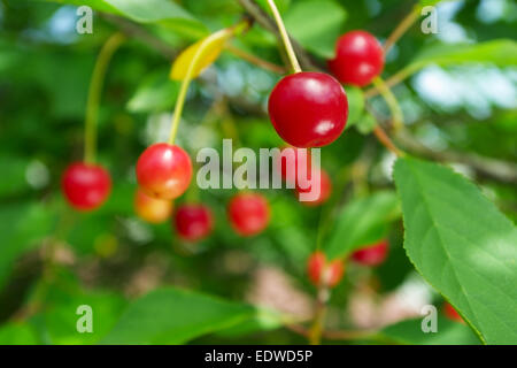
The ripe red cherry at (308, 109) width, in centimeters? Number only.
1.7

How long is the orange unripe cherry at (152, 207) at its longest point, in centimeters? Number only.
1.5

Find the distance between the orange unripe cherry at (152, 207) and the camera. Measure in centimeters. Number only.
32.3

